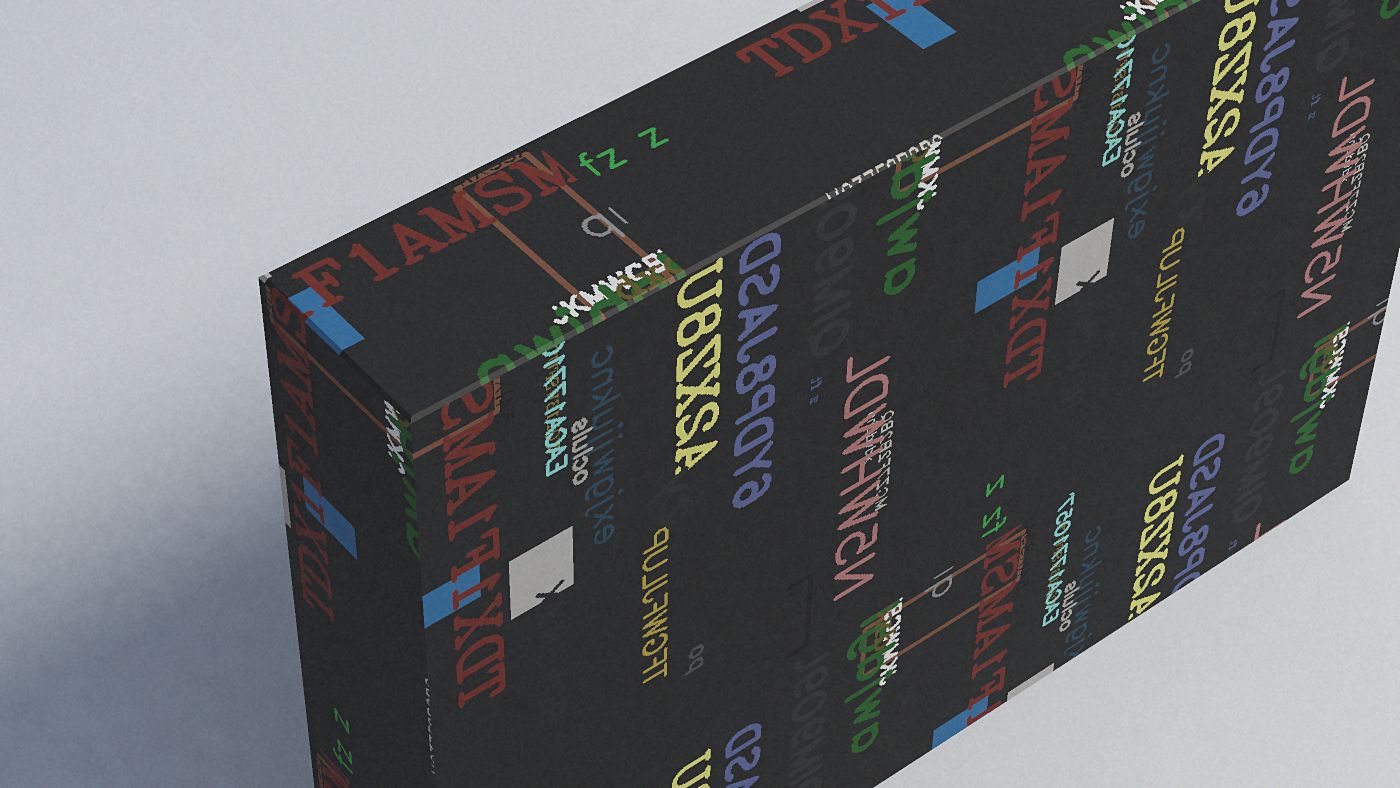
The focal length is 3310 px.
1. The spot at pixel column 238, row 15 or the spot at pixel column 1058, row 290, which one's closer?
spot at pixel column 1058, row 290
2. What is the depth value of the spot at pixel column 1326, row 65? I need it in inches. Leave out the unit.
28.4
3. Report the depth value at the spot at pixel column 345, row 227. I need it in inches. Leave out the unit.
36.1
4. What's the depth of the spot at pixel column 848, row 374 in this frame? I need it in inches. Leave out the unit.
26.3
5. How far into the scene is the spot at pixel column 224, row 222, counting from the camera? I need it in inches. Leave out the unit.
36.1
6. Please determine how far apart the spot at pixel column 1058, row 290 and the spot at pixel column 345, row 227 are. I need it in inches. Leave out the unit.
10.9
7. How far back from the lens is the spot at pixel column 1392, row 298? I need it in inches. Leave out the unit.
35.5
